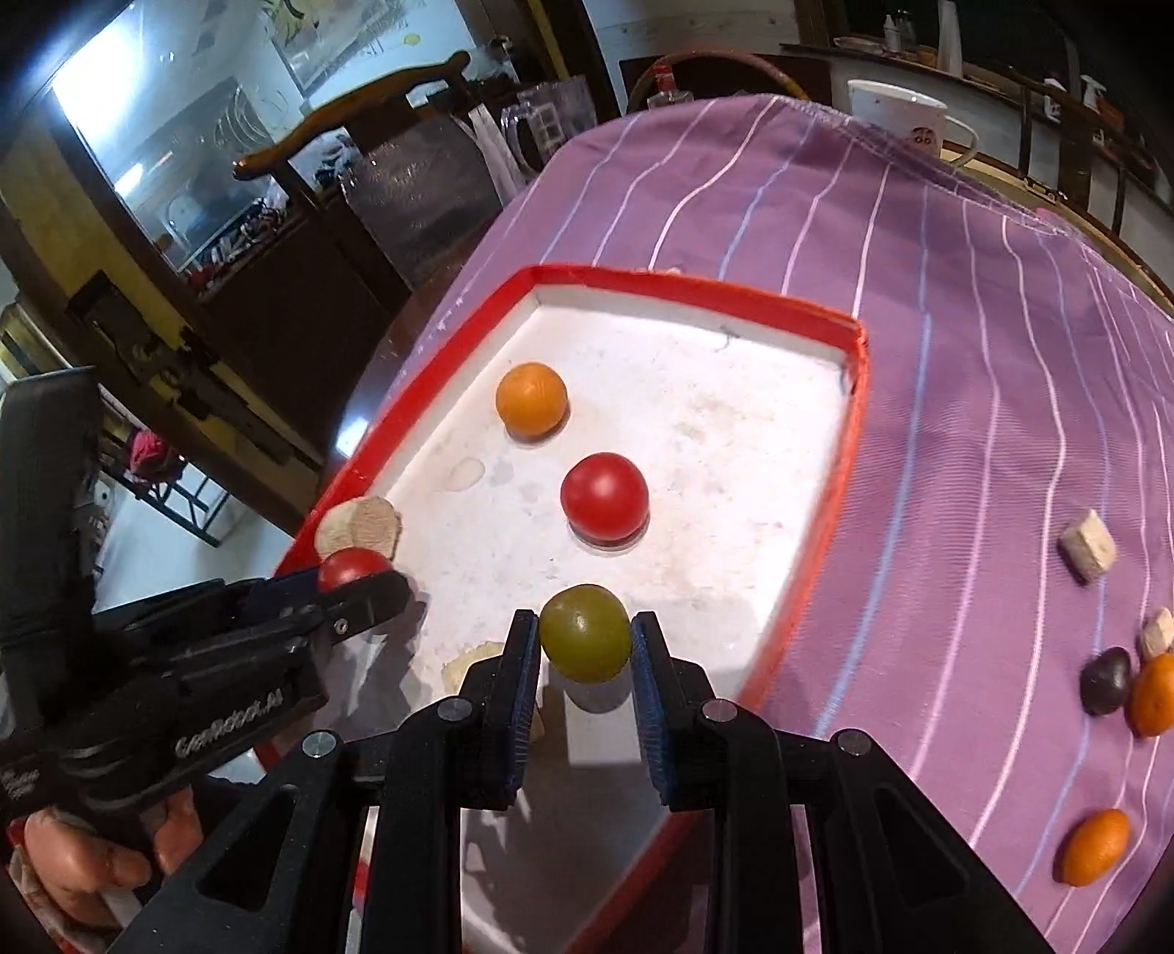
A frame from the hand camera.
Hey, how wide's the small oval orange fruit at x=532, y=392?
32 millimetres
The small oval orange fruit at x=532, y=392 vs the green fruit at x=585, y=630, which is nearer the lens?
the green fruit
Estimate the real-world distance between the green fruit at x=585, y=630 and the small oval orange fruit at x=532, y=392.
116 millimetres
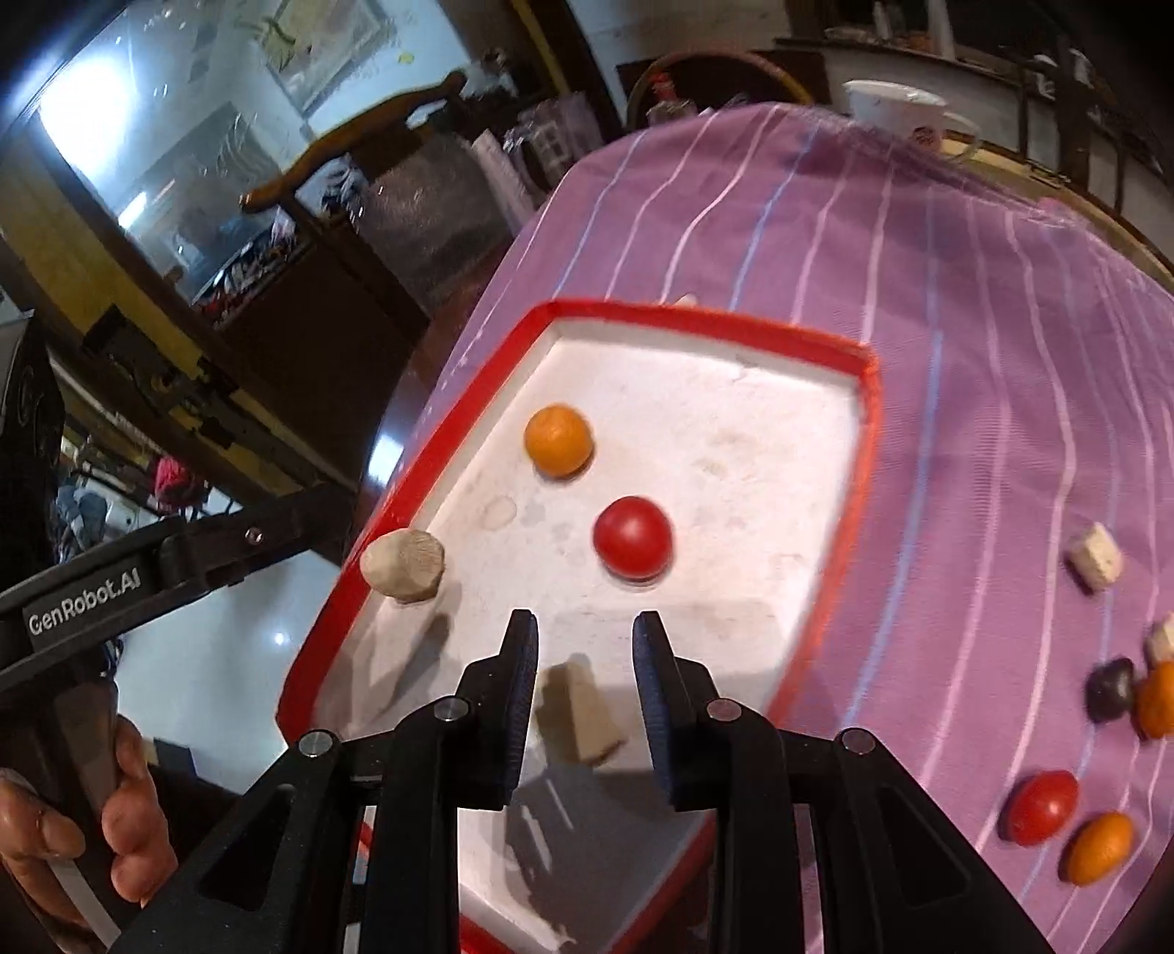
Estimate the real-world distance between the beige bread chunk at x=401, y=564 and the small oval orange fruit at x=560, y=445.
95 millimetres
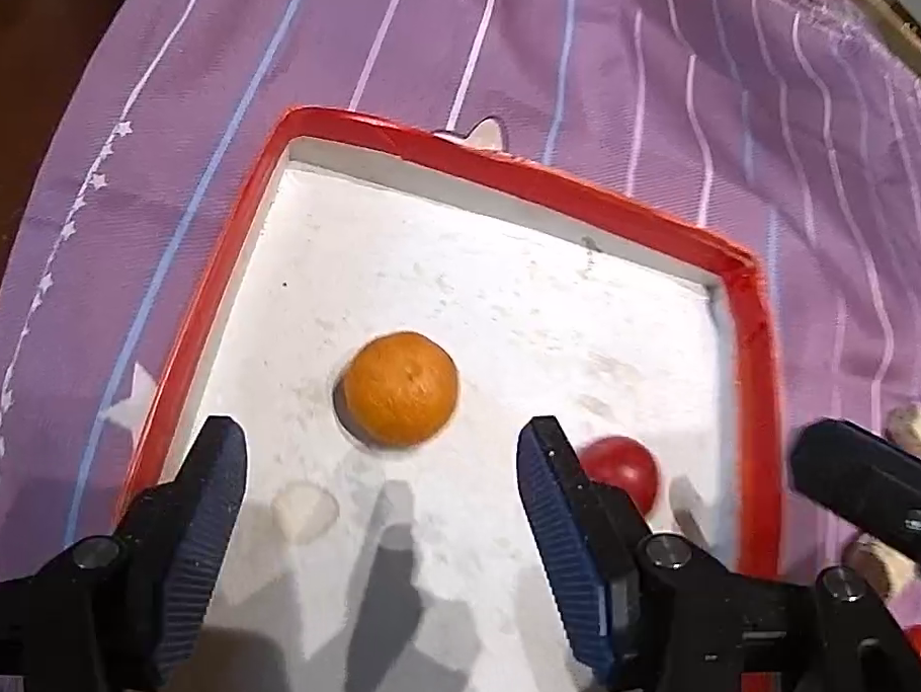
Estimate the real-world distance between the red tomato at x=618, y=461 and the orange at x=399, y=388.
72 millimetres
